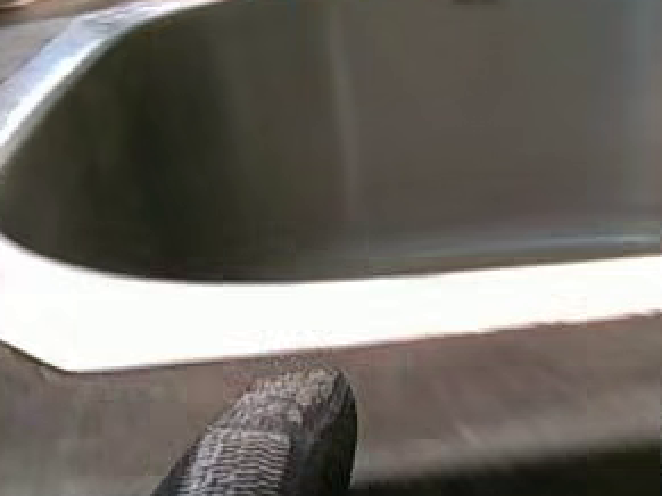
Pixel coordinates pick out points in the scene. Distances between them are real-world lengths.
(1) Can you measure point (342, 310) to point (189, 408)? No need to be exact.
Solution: 4 centimetres
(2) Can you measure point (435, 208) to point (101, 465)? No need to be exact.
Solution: 51 centimetres
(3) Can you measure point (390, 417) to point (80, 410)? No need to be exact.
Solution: 4 centimetres
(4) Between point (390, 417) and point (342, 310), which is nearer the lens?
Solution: point (390, 417)
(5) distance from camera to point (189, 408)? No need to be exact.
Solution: 13 centimetres
